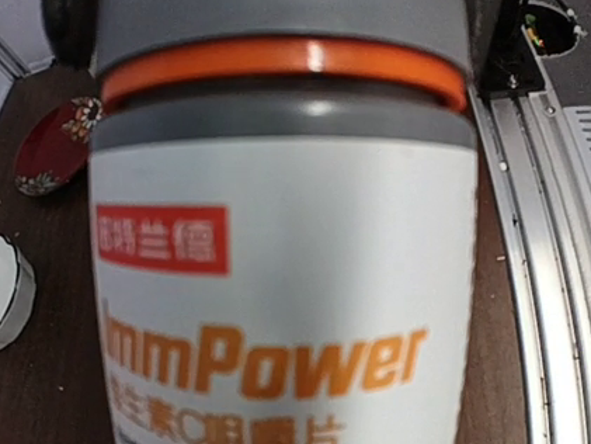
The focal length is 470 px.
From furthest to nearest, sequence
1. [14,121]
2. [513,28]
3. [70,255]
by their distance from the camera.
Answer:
[14,121], [70,255], [513,28]

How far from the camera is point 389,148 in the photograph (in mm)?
42

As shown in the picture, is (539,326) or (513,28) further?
(513,28)

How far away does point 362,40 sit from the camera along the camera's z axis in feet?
0.152

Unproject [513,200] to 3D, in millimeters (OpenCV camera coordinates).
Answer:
(187, -20, 378)

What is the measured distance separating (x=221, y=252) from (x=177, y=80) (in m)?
0.019

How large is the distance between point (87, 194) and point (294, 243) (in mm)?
536

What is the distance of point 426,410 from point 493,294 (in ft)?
1.084

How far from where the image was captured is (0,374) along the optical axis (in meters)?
0.433

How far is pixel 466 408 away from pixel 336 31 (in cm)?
33.0

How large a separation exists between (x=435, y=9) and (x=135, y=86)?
35mm

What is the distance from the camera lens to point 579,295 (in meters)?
0.322

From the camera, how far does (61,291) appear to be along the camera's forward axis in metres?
0.461

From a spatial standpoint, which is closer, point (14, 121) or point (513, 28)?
point (513, 28)

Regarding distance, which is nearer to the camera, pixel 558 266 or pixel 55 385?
pixel 558 266

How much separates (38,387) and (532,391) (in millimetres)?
453

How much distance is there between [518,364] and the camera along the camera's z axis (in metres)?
0.315

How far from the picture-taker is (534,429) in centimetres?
28.8

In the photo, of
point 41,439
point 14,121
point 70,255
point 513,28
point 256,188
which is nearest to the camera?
point 256,188

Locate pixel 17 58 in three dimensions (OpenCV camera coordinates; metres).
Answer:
(-0.518, -0.313, 0.748)

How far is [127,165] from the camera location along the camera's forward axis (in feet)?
0.151

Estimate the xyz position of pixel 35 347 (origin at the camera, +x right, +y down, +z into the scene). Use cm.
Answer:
(-27.4, 13.1, 43.6)

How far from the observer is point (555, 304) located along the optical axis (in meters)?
0.326
